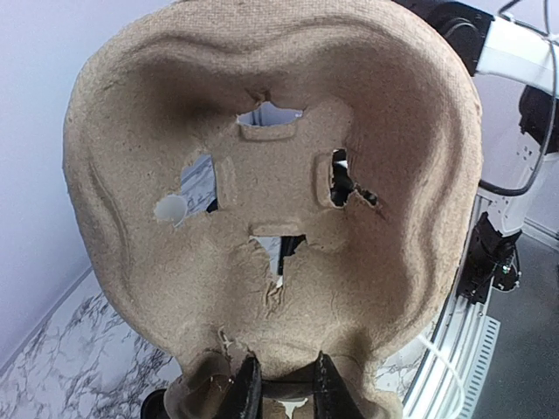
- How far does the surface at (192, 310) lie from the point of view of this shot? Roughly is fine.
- 9 cm.
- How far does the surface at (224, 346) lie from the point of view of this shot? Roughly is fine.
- 9 cm.
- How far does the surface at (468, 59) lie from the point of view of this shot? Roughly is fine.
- 17 cm.
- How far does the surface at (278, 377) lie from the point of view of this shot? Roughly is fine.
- 8 cm.
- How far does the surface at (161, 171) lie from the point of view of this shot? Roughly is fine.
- 8 cm.
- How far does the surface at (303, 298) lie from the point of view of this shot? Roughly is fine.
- 9 cm.
